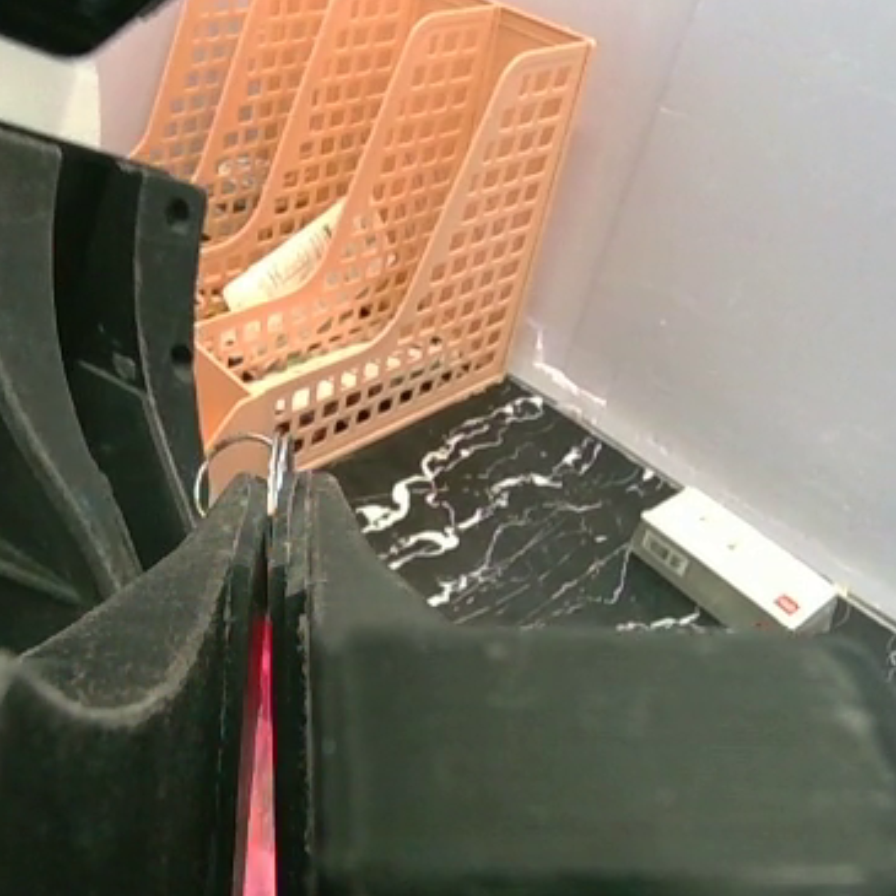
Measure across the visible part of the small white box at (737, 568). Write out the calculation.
True size: about 5.9 cm
Opposite edges: (708, 610), (761, 536)
Size in pixels = sqrt((761 - 708)^2 + (610 - 536)^2) = 91 px
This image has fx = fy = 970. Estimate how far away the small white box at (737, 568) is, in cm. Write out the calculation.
Distance from the camera = focal length * true size / size in pixels = 970 * 5.9 / 91 = 62.9 cm
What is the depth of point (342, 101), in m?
0.73
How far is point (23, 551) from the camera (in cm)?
18.2
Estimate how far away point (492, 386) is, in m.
0.77
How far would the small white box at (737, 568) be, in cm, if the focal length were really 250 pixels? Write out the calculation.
Distance from the camera = focal length * true size / size in pixels = 250 * 5.9 / 91 = 16.2 cm
